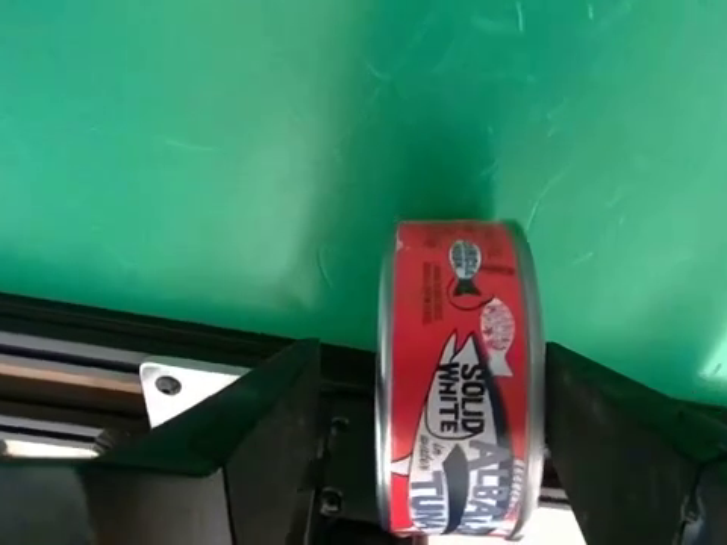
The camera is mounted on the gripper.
- Does the gap between the lens and the spot at pixel (515, 439) exceed 200 millimeters? Reply YES or NO.
- NO.
- What's the camera's distance to the spot at pixel (458, 121)? Reply in plain English.
- It's roughly 130 millimeters from the lens.
- Guess how far the spot at pixel (202, 200) is from the lens. Reply in plain English.
- The depth is 149 millimeters.
